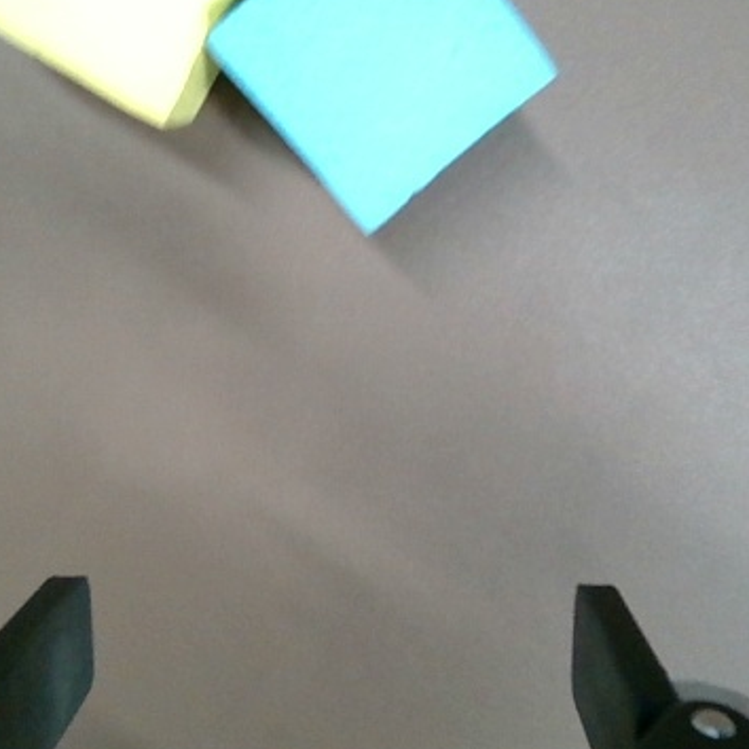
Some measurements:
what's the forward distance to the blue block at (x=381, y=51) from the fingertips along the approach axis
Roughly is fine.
Close to 3 centimeters.
